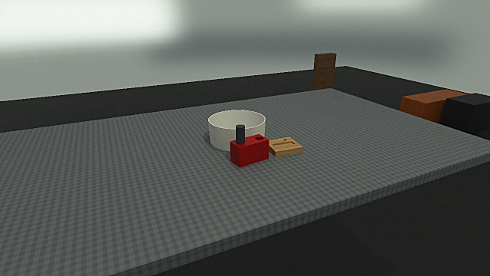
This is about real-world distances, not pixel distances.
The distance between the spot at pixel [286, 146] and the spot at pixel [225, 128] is 162 mm.
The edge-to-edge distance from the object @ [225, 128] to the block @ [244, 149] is 22 mm.
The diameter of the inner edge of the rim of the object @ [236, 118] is 152 mm.
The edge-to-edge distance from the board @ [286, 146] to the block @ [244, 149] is 18 mm.
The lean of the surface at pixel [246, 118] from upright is 2 degrees.
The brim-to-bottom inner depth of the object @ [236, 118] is 59 mm.
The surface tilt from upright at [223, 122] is 2 degrees.
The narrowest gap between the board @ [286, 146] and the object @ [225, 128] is 9 mm.
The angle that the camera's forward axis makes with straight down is 67 degrees.
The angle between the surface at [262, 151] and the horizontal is 90 degrees.
